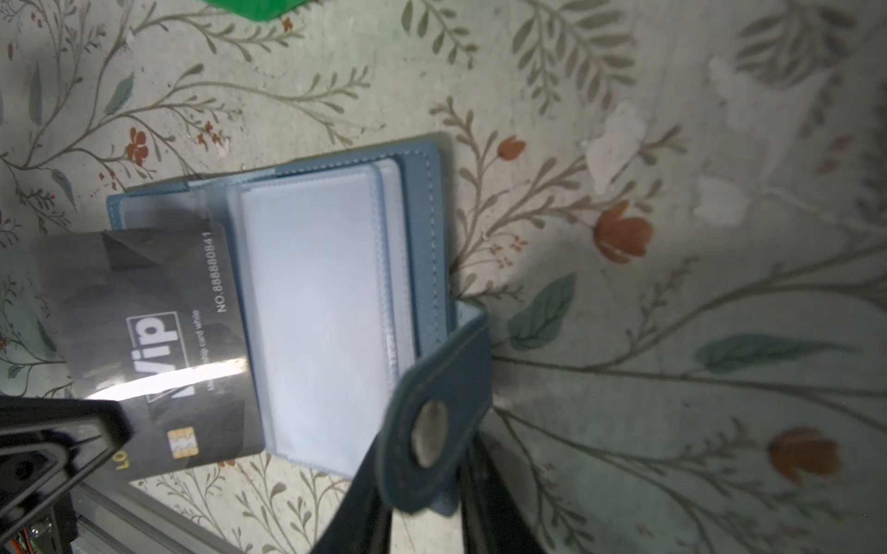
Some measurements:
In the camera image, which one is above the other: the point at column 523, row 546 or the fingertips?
the fingertips
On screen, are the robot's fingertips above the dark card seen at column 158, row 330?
no
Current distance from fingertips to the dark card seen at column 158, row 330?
0.098 m
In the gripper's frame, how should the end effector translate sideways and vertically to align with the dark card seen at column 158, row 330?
0.092 m to the left / 0.022 m up
